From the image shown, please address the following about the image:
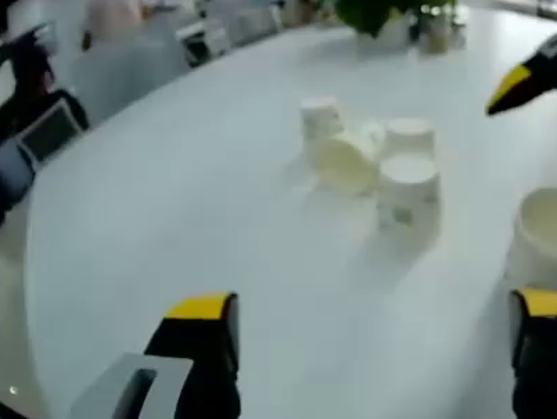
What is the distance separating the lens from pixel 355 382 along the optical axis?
7.85 inches

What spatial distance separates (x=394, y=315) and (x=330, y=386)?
0.08 m

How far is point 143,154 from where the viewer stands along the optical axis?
585mm

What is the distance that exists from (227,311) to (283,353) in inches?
6.14

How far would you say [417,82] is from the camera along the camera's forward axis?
52.6 centimetres

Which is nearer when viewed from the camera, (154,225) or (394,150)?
(394,150)

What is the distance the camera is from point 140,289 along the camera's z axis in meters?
0.33

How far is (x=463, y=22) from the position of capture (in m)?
0.59

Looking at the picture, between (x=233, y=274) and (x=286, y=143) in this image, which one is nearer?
(x=233, y=274)

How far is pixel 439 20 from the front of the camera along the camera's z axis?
571 mm

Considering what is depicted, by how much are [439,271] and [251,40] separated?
2.64 m

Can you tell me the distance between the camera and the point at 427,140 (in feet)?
0.87

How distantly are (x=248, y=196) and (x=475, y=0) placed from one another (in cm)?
540.4

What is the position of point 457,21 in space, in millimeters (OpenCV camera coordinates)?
(479, -535, 595)

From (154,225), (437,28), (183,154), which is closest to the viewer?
(154,225)

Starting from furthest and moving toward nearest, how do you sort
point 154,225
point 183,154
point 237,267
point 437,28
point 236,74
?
point 236,74, point 437,28, point 183,154, point 154,225, point 237,267

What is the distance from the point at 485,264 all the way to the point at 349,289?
5.20 inches

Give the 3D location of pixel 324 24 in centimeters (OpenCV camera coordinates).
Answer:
(16.6, -83.7, 114.7)

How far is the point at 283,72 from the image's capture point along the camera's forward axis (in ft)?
2.41

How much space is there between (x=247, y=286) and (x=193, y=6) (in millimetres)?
4721

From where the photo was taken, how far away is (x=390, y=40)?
2.241 feet

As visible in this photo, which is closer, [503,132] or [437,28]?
[503,132]

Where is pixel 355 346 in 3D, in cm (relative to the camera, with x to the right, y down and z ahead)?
(5.6, 11.4, 22.0)
